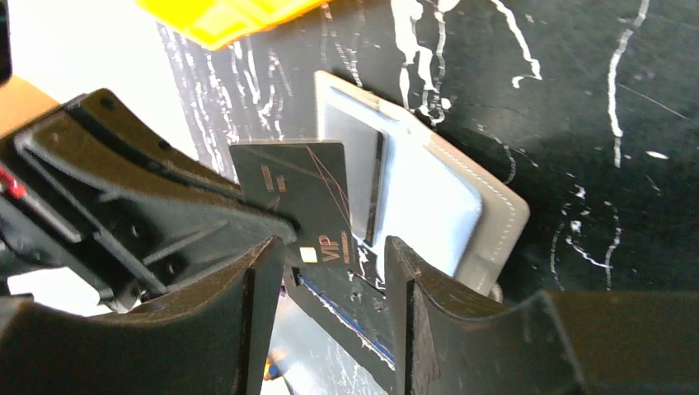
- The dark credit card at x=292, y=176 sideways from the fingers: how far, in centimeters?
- Left 1.9 centimeters.
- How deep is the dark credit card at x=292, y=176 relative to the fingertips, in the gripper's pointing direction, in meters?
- Roughly 0.034 meters.
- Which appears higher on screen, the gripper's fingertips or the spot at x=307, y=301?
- The gripper's fingertips.
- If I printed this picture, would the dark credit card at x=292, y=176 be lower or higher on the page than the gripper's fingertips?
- Higher.
